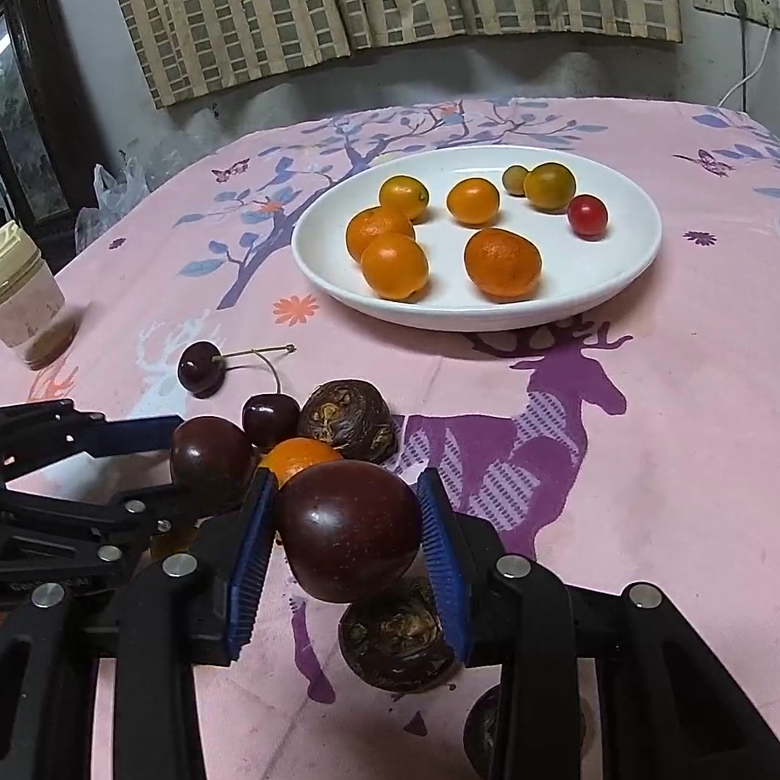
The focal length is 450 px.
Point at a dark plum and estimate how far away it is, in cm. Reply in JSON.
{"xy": [349, 531], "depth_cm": 10.4}
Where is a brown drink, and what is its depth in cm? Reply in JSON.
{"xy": [19, 300], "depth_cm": 30.2}
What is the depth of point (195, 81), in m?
1.003
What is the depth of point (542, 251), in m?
0.269
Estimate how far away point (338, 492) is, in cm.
11.0
